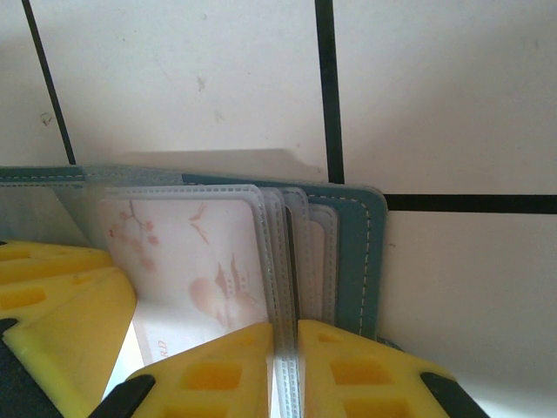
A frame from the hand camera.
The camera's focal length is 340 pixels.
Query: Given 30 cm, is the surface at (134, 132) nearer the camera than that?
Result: Yep.
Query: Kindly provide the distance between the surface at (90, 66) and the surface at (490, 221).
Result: 12.0 cm.
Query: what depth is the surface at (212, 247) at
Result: 9.4 cm.
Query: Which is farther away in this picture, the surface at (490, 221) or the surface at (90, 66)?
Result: The surface at (90, 66).
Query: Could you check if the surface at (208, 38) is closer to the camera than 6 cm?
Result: Nope.
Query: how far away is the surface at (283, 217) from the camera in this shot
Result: 8.4 cm.
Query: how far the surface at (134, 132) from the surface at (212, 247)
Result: 4.6 cm.
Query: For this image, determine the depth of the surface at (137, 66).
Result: 9.9 cm.
